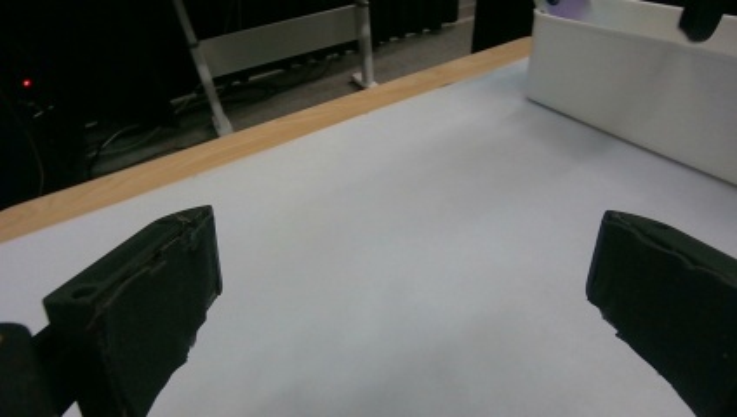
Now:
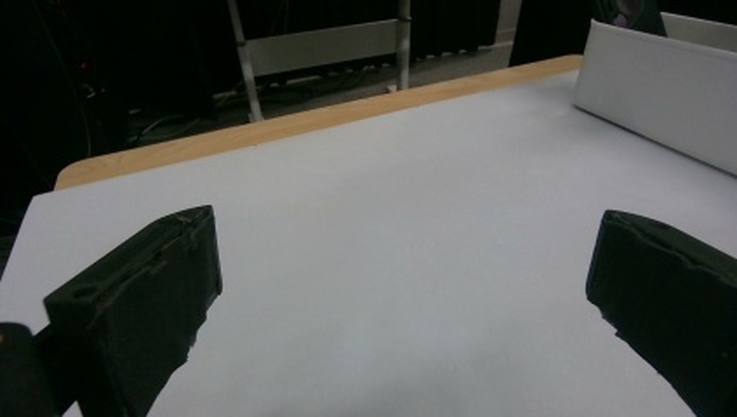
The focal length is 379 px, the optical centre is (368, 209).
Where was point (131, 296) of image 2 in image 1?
on the gripper
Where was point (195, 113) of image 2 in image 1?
[155, 122]
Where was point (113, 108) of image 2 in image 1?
[66, 125]
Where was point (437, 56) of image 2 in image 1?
[400, 38]
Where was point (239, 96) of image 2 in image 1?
[199, 98]
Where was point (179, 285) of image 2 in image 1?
on the gripper
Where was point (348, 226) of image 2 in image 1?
[293, 265]
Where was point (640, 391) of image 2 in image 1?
out of view
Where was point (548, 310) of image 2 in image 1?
[501, 343]
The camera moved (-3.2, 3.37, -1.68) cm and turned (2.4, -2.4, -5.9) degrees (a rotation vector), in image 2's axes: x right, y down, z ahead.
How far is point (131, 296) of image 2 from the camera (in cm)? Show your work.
Same point in image 1: it moves with the camera, so can't triangulate
Depth ≈ 6.0 cm
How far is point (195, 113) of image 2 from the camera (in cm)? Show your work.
Same point in image 1: (155, 122)
Lens distortion: small
With the camera's turn undone = (155, 122) rotated by (-2.4, 2.4, 5.9) degrees = (186, 120)
Disparity in x = 186 - 195 = -9 px, too small to triangulate
Depth ≈ 163.6 cm
